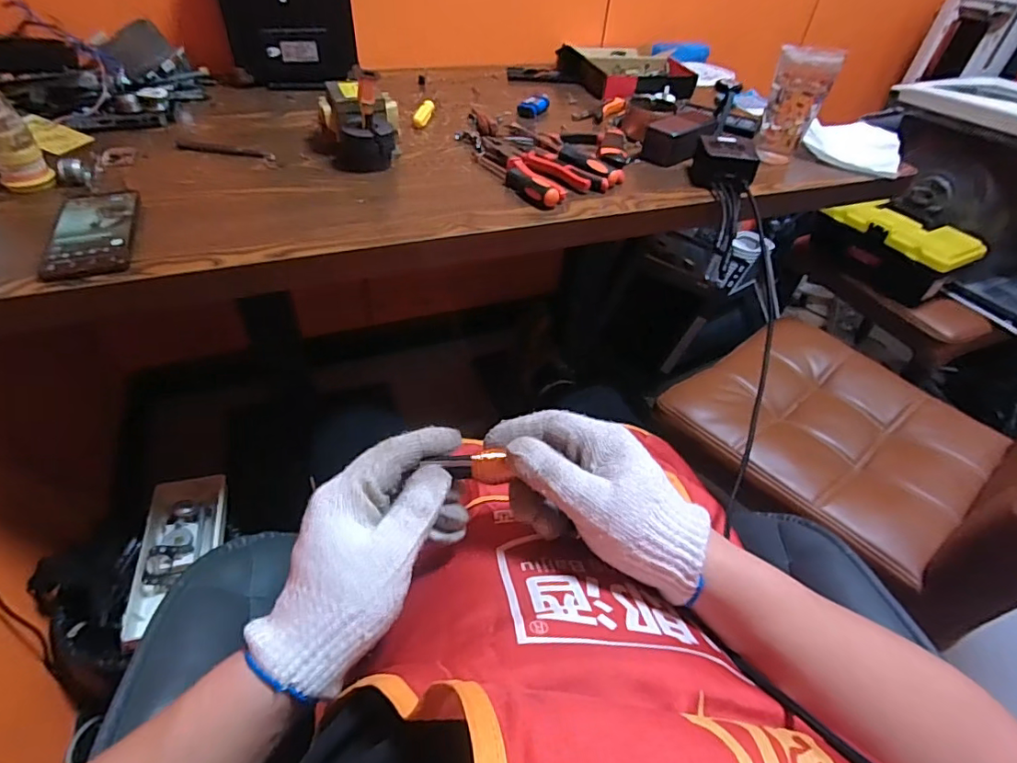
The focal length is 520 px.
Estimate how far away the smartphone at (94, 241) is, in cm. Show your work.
Opposite edges: (38, 278), (138, 193)
Real span across the view ≈ 13.6 cm
Span in the image = √((138 − 38)² + (278 − 193)²) = 131 px
Depth = focal length × real span / span in the image = 520 × 13.6 / 131 = 54.0 cm
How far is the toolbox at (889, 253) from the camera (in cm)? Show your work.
Opposite edges: (816, 217), (952, 276)
Real span across the view ≈ 32.6 cm
Span in the image = √((952 − 816)² + (276 − 217)²) = 148 px
Depth = focal length × real span / span in the image = 520 × 32.6 / 148 = 114.5 cm
